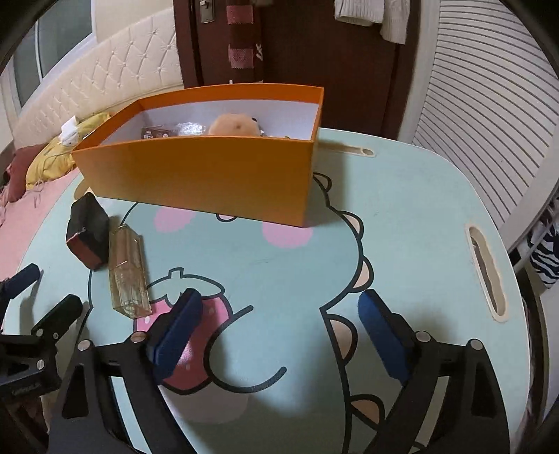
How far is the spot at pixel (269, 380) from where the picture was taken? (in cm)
Approximately 9.1 cm.

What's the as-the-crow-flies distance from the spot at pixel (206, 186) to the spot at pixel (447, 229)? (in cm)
Close to 20.6 cm.

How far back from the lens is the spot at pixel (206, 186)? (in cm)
Roughly 14.3 cm.

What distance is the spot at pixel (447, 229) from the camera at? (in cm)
About 15.3 cm.

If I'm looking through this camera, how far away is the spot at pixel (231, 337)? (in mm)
It's 105 mm away.

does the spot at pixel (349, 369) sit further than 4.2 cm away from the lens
Yes

